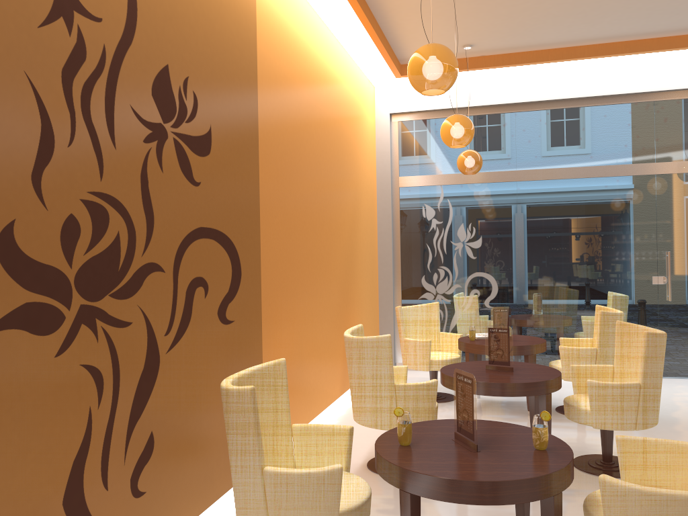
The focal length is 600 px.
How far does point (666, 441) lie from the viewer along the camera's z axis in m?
2.72

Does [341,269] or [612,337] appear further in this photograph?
[341,269]

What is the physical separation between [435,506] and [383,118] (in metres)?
5.62

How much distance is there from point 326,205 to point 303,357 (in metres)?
1.58

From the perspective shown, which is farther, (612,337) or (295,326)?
(612,337)

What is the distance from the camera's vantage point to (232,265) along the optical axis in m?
3.82

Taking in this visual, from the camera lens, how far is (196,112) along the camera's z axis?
3.41m

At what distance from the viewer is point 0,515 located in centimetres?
205

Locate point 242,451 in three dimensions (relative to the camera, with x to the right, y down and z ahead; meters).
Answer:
(-0.42, 0.81, 2.50)

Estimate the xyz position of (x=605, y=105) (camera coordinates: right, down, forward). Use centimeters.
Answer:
(327, -190, 745)

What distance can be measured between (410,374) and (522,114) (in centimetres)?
368

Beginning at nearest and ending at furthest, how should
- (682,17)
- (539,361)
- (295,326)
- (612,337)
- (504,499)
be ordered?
(504,499), (295,326), (612,337), (682,17), (539,361)

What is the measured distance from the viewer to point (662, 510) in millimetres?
2146

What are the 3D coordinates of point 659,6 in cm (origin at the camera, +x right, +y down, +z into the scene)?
(315, -252, 596)

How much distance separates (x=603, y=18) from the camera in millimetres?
6236

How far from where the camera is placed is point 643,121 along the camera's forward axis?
7.34 meters

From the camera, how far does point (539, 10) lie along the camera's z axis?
6001 mm

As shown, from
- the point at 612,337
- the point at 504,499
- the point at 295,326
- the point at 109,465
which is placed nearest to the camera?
the point at 504,499

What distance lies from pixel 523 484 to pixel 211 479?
6.45 ft

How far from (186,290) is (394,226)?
516cm

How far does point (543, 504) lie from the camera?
2.38 metres

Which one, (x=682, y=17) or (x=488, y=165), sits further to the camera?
(x=488, y=165)

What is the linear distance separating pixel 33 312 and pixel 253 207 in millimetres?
2093
